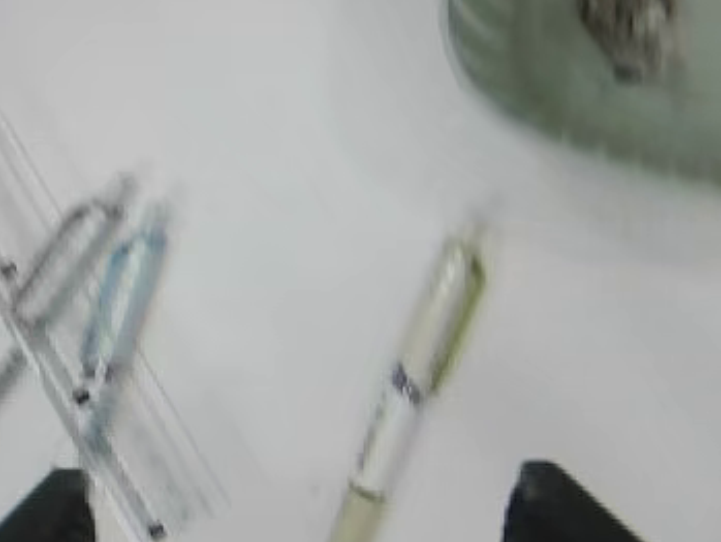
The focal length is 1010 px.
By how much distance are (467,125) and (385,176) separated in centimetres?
2.9

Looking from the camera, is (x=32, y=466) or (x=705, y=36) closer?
(x=705, y=36)

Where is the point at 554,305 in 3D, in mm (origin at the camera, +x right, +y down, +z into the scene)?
(58, 10, 307)

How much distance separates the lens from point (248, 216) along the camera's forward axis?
320 mm

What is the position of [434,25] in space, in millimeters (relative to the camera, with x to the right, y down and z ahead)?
(22, -75, 312)

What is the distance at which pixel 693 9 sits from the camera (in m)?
0.300

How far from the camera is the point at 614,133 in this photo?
11.86 inches

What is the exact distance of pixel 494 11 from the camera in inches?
10.94

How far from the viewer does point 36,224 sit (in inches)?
12.91

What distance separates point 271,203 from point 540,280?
0.282 ft

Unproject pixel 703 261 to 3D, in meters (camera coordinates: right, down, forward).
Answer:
(0.099, -0.003, 0.301)

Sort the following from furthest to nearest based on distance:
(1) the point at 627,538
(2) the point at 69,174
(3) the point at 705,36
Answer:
(2) the point at 69,174, (3) the point at 705,36, (1) the point at 627,538

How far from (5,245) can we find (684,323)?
215 mm

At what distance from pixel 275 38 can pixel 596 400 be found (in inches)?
5.83

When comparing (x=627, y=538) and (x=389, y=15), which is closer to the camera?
(x=627, y=538)

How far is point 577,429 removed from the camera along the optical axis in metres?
0.307

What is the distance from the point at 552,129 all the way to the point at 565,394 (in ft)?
0.257

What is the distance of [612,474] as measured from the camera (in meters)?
0.305

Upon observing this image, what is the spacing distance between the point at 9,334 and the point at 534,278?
16.8 cm

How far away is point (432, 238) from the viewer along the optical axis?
31.2cm

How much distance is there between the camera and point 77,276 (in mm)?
324

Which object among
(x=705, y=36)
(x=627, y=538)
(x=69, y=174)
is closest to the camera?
(x=627, y=538)
